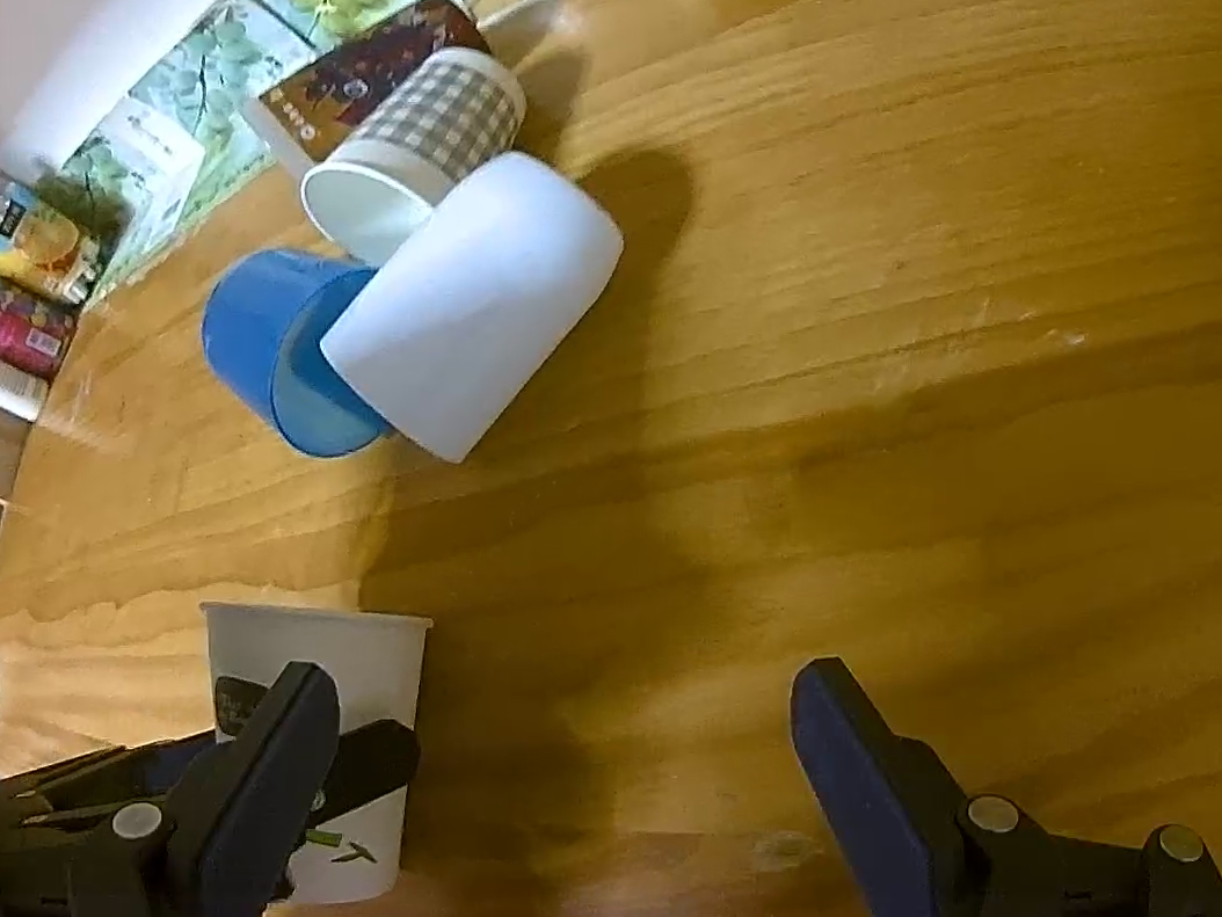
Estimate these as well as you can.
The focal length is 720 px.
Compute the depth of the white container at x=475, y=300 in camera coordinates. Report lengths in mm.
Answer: approximately 203 millimetres
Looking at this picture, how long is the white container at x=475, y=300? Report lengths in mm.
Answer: approximately 89 millimetres
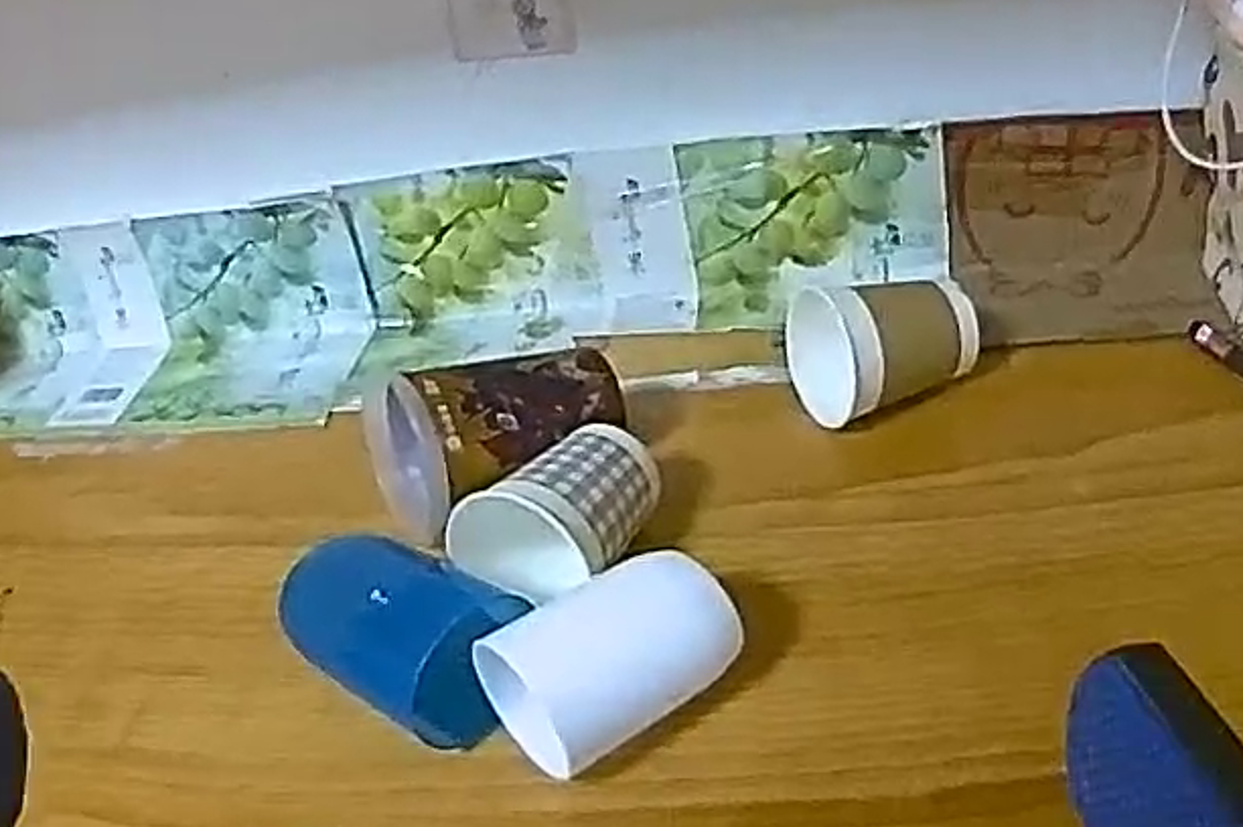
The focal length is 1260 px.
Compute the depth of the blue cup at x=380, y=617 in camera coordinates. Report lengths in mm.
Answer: approximately 480 millimetres
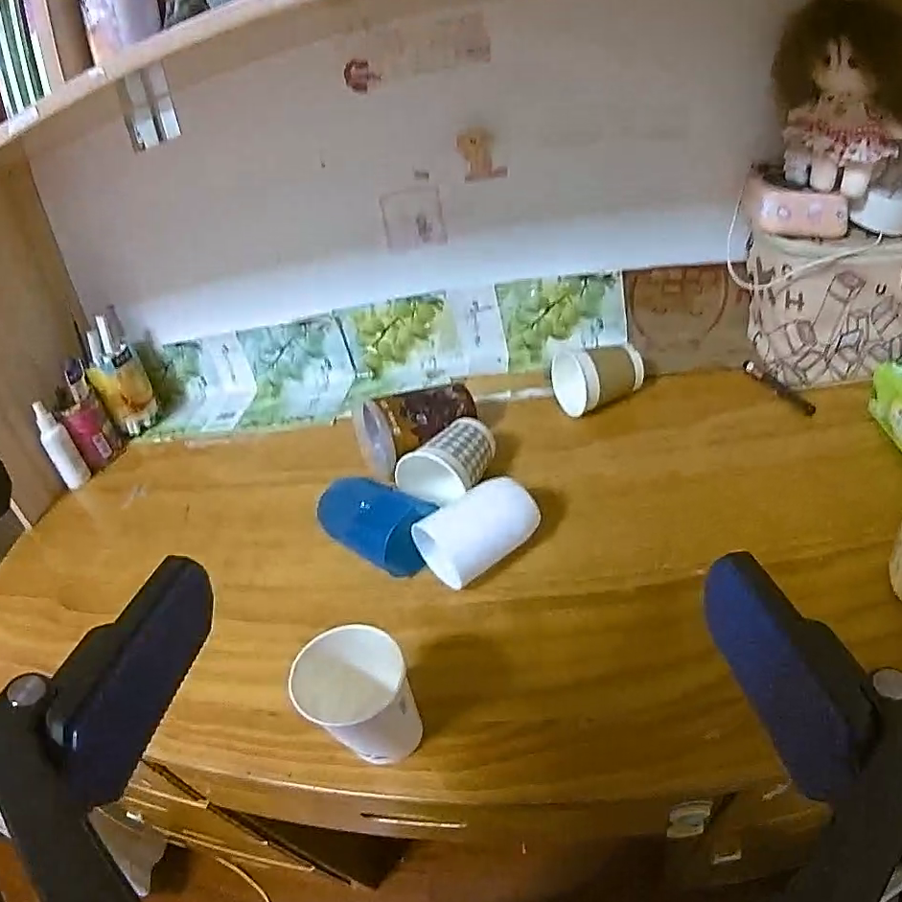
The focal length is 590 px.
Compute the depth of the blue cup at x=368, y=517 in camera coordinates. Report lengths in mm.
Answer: approximately 476 millimetres
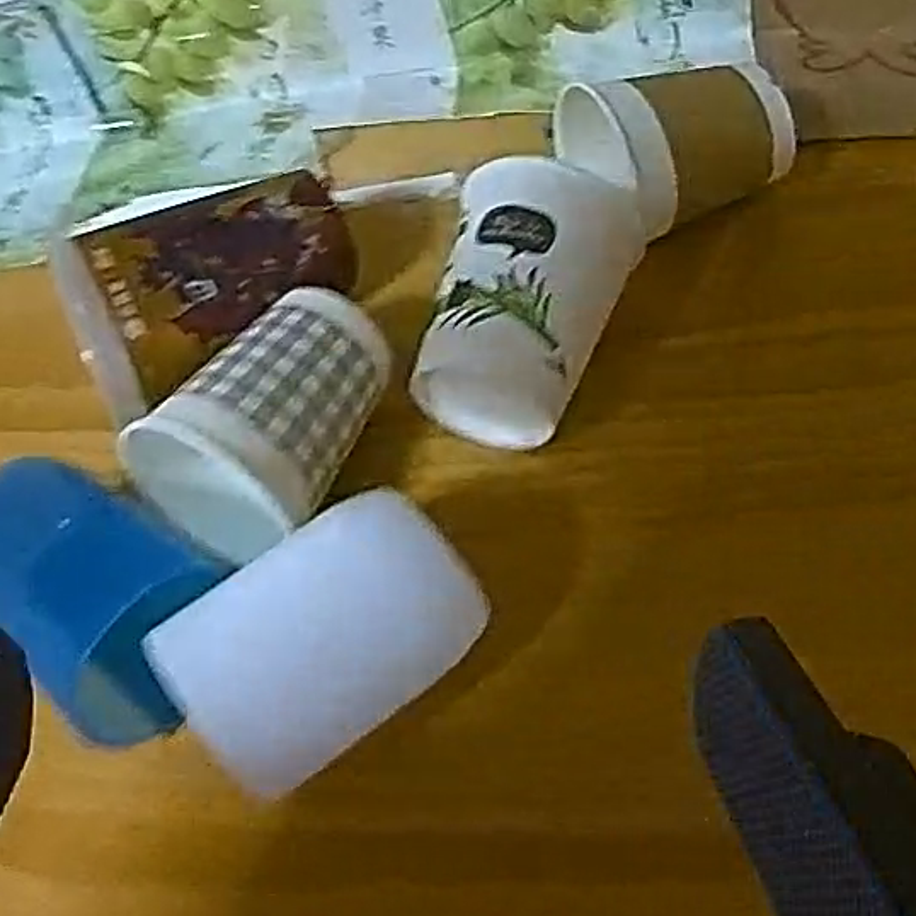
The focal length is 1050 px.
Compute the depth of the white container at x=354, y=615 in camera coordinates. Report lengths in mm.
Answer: approximately 294 millimetres
